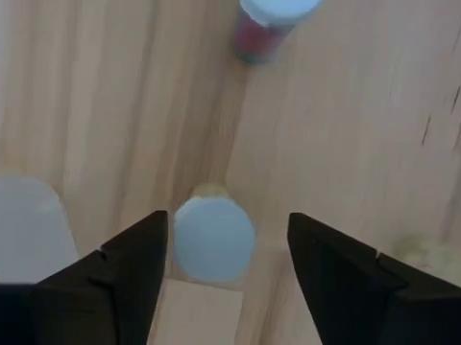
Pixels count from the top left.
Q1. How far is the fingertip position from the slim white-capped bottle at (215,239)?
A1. 1.5 cm.

